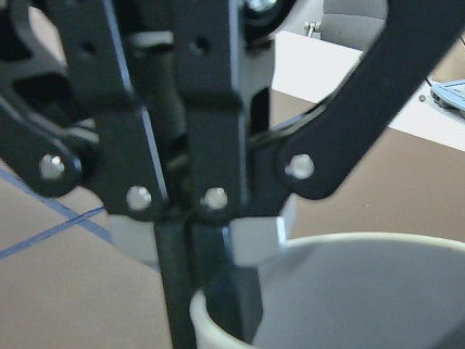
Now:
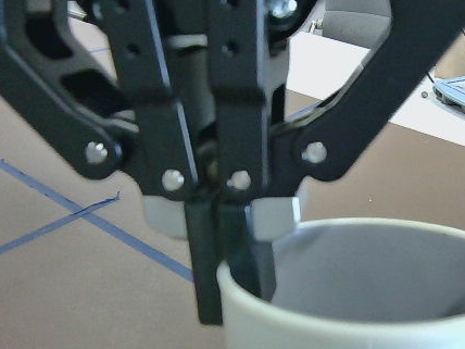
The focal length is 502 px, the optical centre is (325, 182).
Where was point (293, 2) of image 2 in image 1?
moved
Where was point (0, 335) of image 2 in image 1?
out of view
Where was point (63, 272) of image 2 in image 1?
[58, 280]
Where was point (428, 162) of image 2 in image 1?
[425, 167]
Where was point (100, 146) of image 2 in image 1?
moved
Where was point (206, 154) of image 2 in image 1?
moved
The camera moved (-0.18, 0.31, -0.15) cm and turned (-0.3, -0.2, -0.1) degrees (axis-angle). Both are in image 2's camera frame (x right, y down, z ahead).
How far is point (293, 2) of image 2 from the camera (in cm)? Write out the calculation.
Same point in image 1: it moved, so can't triangulate
Estimated depth ~ 10.1 cm
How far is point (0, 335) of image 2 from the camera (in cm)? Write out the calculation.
Same point in image 1: out of view, so can't triangulate
Estimated depth ~ 32.5 cm
